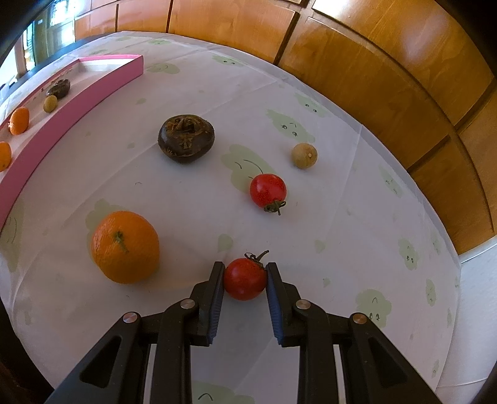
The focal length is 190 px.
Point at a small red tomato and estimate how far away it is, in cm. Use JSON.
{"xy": [268, 188], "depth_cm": 13.7}
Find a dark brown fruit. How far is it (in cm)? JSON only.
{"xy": [185, 136], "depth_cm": 13.2}
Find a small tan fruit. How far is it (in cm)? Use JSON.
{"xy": [304, 154], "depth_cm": 16.9}
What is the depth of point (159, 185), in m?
0.134
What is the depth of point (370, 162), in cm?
24.1
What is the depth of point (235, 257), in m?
0.129
